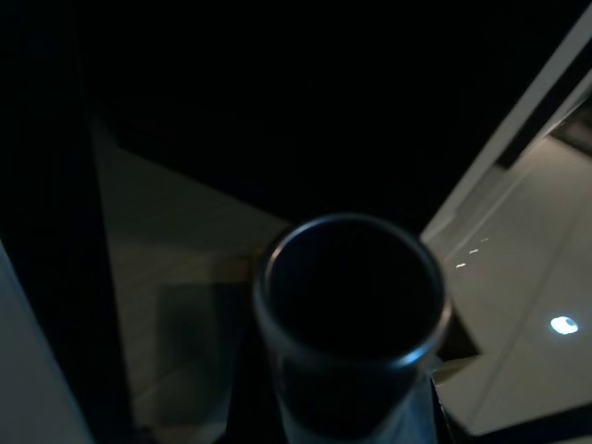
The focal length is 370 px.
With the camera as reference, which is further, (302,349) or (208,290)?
(208,290)

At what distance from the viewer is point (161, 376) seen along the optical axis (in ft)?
2.404

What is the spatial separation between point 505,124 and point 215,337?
74.2 cm

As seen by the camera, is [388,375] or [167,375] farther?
[167,375]

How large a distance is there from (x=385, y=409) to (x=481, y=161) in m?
0.855

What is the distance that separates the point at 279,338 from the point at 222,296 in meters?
0.804

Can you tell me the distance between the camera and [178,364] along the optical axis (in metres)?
0.749

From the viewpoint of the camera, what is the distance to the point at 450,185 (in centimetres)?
81.2

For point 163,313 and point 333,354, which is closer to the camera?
point 333,354

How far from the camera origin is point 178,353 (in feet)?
2.488

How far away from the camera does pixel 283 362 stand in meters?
0.064

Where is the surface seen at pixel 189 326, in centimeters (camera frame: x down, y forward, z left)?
(22.0, 78.5, 22.3)

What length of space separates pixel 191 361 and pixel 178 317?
9.3 cm

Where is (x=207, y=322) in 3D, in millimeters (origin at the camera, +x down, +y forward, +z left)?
(214, 798, 187)

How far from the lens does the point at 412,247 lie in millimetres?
72

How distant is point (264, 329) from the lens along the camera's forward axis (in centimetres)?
6.5

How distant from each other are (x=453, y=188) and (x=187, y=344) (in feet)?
2.186

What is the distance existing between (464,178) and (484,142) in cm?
9.2

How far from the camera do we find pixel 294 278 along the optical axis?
7.6 centimetres

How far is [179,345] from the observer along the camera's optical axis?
76.6 centimetres

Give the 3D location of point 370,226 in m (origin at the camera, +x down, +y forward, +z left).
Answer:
(0.001, 0.075, -0.015)
